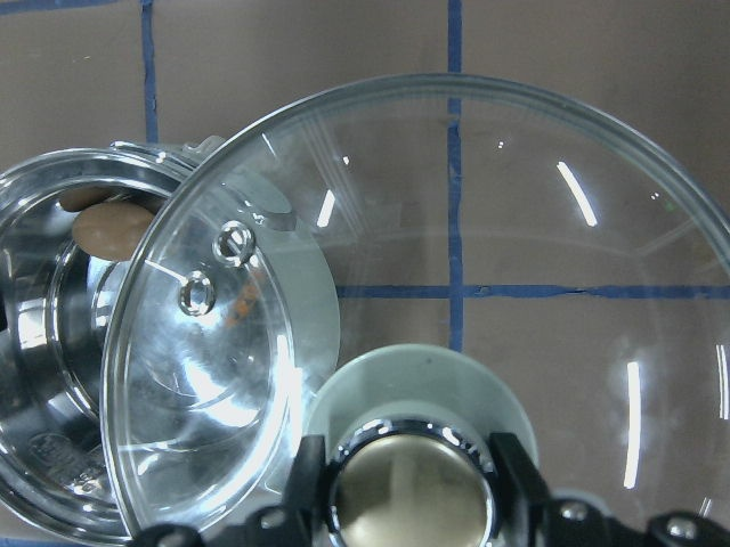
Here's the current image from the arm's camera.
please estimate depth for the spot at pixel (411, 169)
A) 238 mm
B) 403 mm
B) 403 mm
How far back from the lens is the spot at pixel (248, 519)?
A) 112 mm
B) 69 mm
A) 112 mm
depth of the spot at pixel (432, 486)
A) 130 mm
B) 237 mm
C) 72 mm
A) 130 mm
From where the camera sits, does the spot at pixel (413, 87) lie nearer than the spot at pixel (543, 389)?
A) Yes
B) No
A) Yes
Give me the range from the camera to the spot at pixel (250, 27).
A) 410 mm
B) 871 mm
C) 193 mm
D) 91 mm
A) 410 mm
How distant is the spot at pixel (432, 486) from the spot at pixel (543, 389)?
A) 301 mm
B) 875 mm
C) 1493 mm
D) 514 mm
A) 301 mm
